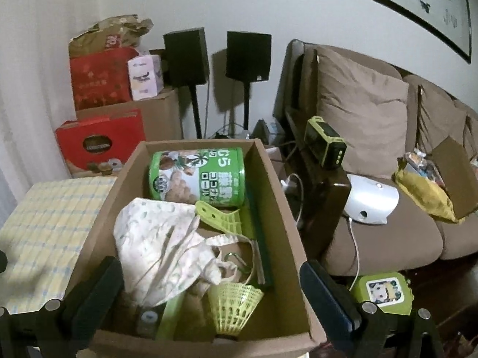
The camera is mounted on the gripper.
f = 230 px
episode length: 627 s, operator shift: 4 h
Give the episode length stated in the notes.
The episode length is 627 s.
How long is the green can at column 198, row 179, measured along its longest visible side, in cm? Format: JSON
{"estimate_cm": 14.7}
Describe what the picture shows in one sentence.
A living room with a cardboard box holding a green can, a pale cloth bag and lime-green items, next to a brown cushioned sofa, with two black speakers and some red boxes behind.
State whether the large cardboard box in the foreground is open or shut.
open
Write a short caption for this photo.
An open cardboard box of household items beside a brown sofa.
